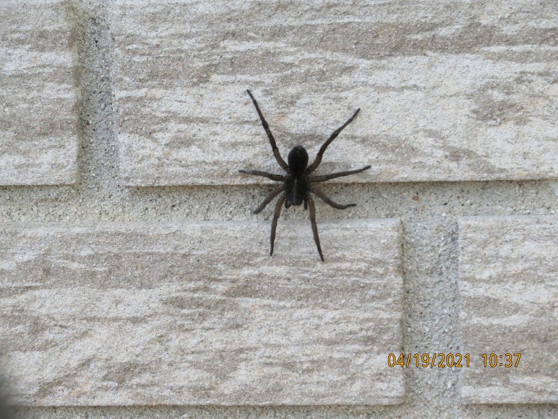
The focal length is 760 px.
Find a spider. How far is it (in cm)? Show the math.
Position in the image: (298, 179)
Edges: (248, 90), (322, 261)
Apparent size = √((322 - 248)² + (261 - 90)²) = 186 px
Actual size ≈ 5.8 cm
Distance = focal length · actual size / apparent size = 760 · 5.8 / 186 = 23.7 cm
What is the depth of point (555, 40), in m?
0.233
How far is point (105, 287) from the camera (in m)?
0.243
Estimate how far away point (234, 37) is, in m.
0.239
